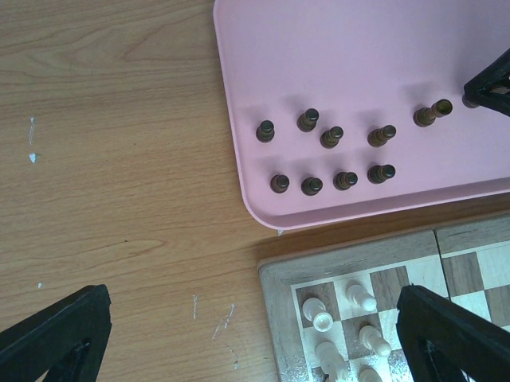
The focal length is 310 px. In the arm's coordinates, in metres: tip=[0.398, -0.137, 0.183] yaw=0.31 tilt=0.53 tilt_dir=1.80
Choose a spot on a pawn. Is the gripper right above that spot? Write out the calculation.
Pawn: pixel (370, 337)
Going straight down, the gripper lands at: (245, 251)
Error right in the image ≈ 0.092 m
Error up in the image ≈ -0.060 m
Image right, in the arm's axes = (cos(yaw), sin(yaw)) = (cos(0.31), sin(0.31)) = (0.952, 0.305)
Image up, in the arm's axes = (-sin(yaw), cos(yaw)) = (-0.305, 0.952)
Move = error right × image right + error up × image up = 0.092 × (0.952, 0.305) + (-0.060) × (-0.305, 0.952) = (0.106, -0.029) m
Target = tip + move = (0.398, -0.137) + (0.106, -0.029) = (0.504, -0.166) m
Distance to move = √(0.106² + (-0.029)²) = 0.110 m
Lined up (within 0.02 m)? 0.110 ≥ 0.02, so no
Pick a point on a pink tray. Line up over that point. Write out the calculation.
Pink tray: pixel (365, 63)
Going straight down, the gripper lands at: (245, 251)
Error right in the image ≈ 0.107 m
Error up in the image ≈ 0.166 m
Image right, in the arm's axes = (cos(yaw), sin(yaw)) = (cos(0.31), sin(0.31)) = (0.952, 0.305)
Image up, in the arm's axes = (-sin(yaw), cos(yaw)) = (-0.305, 0.952)
Move = error right × image right + error up × image up = 0.107 × (0.952, 0.305) + 0.166 × (-0.305, 0.952) = (0.051, 0.191) m
Target = tip + move = (0.398, -0.137) + (0.051, 0.191) = (0.449, 0.054) m
Distance to move = √(0.051² + 0.191²) = 0.198 m
Lined up before moving (within 0.02 m)? 0.198 ≥ 0.02, so no
